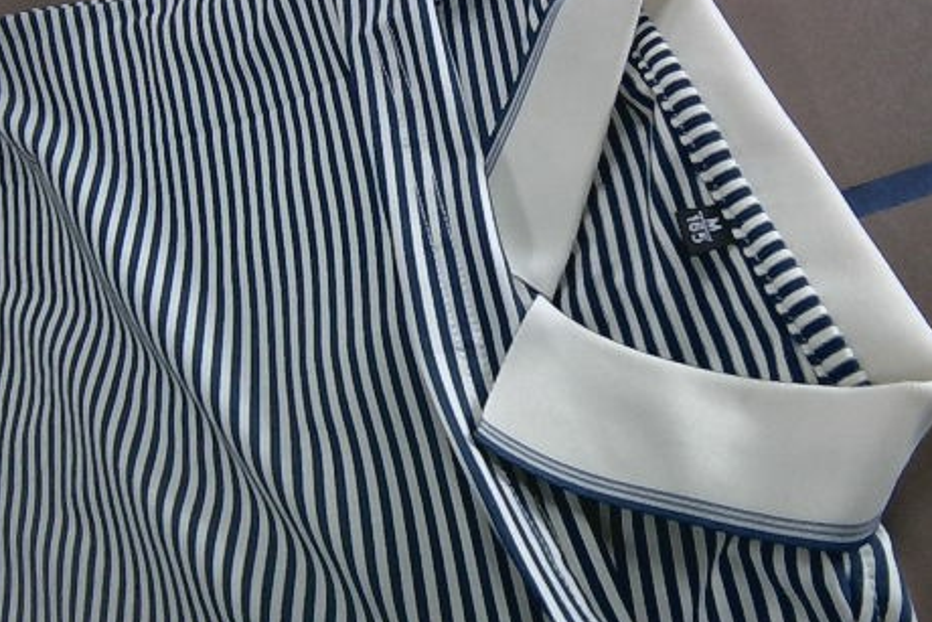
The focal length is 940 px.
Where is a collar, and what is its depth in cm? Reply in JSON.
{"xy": [797, 462], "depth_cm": 23.2}
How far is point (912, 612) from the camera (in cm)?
22.0
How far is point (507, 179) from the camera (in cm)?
31.1
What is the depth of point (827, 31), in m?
0.291
